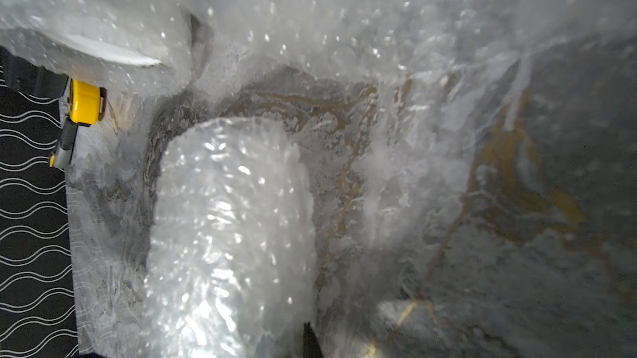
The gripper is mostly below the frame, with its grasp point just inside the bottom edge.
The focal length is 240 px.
(1) Relative to the gripper's current aim, how far over and up or down is the bubble wrap seen at (30,24) in meters?
Solution: 0.128 m left and 0.110 m up, then it's aligned.
(2) how far ahead of the gripper tips is the bubble wrap seen at (30,24) along its axis
Give it in meters.
Solution: That'd be 0.073 m.
